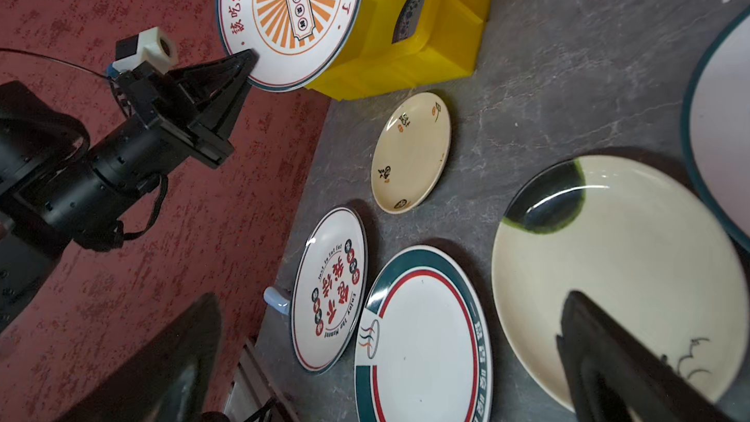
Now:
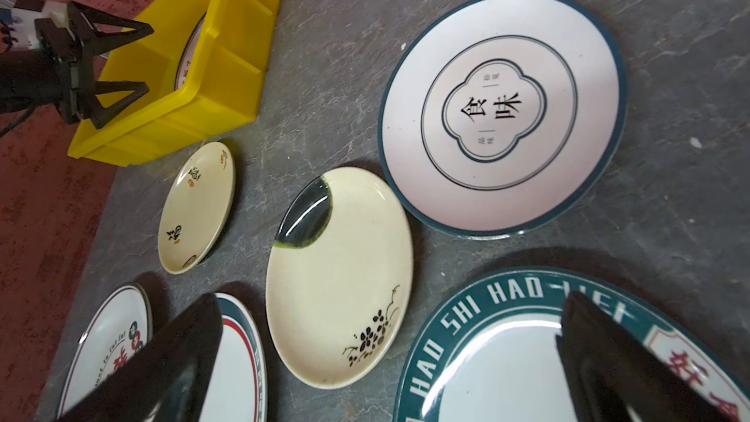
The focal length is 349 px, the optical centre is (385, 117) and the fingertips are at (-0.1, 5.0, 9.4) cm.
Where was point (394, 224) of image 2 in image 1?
[703, 253]
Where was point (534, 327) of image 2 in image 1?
out of view
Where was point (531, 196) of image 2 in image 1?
out of view
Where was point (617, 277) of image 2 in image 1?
out of view
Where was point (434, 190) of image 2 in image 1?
out of view
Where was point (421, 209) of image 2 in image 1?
out of view
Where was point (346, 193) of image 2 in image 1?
[611, 190]
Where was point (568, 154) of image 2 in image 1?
out of view
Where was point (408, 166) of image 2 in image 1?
[740, 179]
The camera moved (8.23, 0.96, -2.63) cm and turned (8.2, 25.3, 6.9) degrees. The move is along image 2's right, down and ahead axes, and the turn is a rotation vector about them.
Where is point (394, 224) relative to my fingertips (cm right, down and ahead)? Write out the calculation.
Match in image 1: (703, 253)
Lens distortion: small
With the camera's turn undone = (703, 253) rotated by (-8.2, -25.3, -6.9) degrees = (513, 249)
Disparity in x = 513 - 394 = 119 px
Pixels from centre = 513 - 385 = 128 px
Depth = (focal length · move right - pixels from centre · move ahead) / disparity = (349 · 8.23 - 128 · (-2.63)) / 119 = (2872.27 - (-336.64)) / 119 = 3208.91 / 119 = 27.0 cm
Right of the camera ≈ 0.7 cm
Down from the camera ≈ 7.8 cm
From the fingertips = (right, down, depth) - fingertips = (0.7, 7.8, 27.0) - (-0.1, 5.0, 9.4) = (0.8, 2.8, 17.6) cm
Between the fingers? no
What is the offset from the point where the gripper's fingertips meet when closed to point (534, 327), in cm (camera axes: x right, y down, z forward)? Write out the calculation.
Match in image 1: out of view, so can't triangulate
Depth by eye ≈ 19.5 cm
Right of the camera ≈ 8.4 cm
Down from the camera ≈ 11.0 cm
From the fingertips = (right, down, depth) - fingertips = (8.4, 11.0, 19.5) - (-0.1, 5.0, 9.4) = (8.5, 6.0, 10.1) cm
Between the fingers? no
